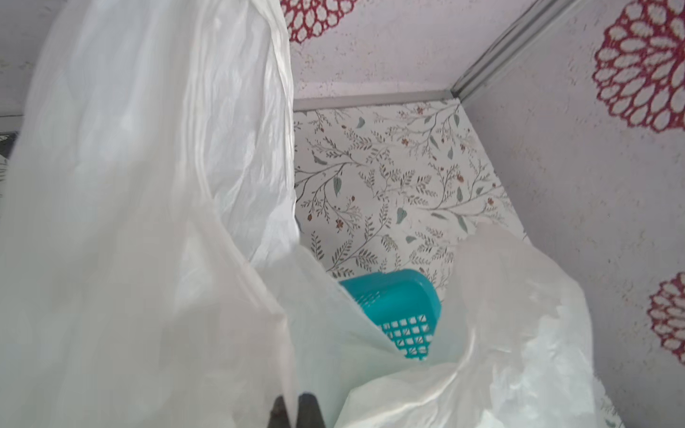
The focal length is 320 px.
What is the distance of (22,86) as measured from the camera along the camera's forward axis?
322 mm

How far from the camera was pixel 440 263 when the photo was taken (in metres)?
0.545

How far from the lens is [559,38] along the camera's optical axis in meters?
0.656

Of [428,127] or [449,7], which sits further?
[428,127]

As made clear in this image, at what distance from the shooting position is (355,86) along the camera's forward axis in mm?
622

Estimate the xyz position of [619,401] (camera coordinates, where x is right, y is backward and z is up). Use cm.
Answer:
(51.6, -66.2, -33.4)

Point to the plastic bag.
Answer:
[126, 244]

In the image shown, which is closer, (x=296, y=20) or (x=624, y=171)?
(x=296, y=20)

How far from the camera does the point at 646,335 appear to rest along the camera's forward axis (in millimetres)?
621

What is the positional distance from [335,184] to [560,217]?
0.484 m

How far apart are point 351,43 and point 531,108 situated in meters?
0.412

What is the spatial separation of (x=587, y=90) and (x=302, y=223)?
22.20 inches

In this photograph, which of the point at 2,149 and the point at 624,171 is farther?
the point at 624,171

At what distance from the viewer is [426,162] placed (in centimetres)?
62.5

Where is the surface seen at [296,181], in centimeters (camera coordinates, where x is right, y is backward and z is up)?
(-7.3, -47.2, 4.5)

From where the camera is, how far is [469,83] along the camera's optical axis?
30.25 inches

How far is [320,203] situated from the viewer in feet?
1.564

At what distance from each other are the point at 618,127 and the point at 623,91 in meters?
0.054
